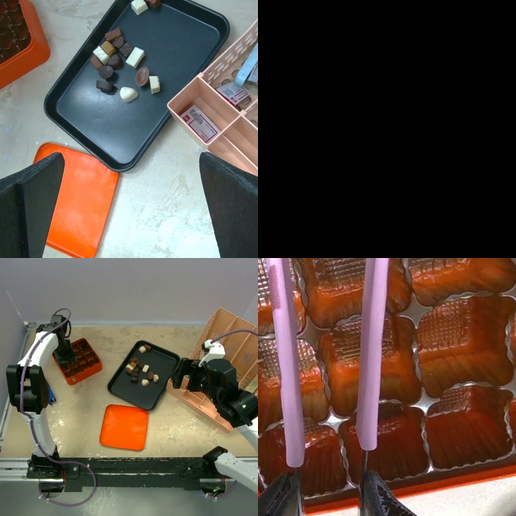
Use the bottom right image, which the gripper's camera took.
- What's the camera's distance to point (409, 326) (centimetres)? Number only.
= 15.9
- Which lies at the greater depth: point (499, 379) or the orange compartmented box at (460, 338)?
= orange compartmented box at (460, 338)
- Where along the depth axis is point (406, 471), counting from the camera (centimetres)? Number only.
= 19.0
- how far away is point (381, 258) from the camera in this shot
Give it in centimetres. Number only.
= 11.5
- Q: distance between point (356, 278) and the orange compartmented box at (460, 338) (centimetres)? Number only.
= 6.6
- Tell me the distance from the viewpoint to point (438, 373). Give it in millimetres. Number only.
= 188
